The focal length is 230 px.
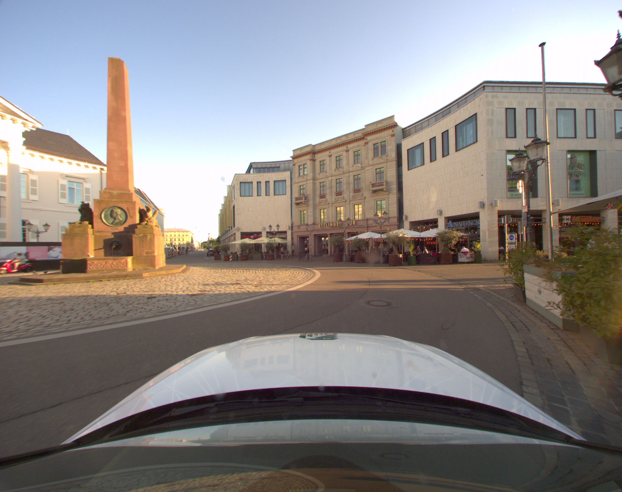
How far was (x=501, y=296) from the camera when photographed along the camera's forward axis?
6.60m

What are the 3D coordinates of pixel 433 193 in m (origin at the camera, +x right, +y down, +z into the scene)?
(12.50, -5.33, 24.66)

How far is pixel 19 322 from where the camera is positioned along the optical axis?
4669mm

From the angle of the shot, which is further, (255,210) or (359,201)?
(255,210)

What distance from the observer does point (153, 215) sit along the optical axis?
13267 mm

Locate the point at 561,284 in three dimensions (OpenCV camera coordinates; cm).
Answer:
(373, 59, 353)

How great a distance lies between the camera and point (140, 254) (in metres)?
12.0

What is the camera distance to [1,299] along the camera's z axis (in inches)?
269

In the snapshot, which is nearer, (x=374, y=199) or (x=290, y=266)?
(x=290, y=266)

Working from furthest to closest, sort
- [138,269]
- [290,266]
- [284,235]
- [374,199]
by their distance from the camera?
[284,235]
[374,199]
[290,266]
[138,269]

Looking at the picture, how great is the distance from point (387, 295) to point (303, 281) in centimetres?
388

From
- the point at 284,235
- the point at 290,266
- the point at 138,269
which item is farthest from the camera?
the point at 284,235

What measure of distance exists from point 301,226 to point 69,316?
32561 millimetres

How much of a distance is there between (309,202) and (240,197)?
12485 mm

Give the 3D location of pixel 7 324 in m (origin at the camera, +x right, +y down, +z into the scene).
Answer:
(-6.05, 1.55, 4.56)

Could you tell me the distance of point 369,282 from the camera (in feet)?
31.4

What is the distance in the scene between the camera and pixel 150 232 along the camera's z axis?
1225 cm

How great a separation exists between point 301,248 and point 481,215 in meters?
24.9

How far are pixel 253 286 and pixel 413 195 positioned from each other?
24.0m

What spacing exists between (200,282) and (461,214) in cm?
2362

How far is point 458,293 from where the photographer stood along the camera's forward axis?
23.9 ft

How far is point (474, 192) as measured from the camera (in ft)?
67.1

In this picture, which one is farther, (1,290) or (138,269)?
(138,269)
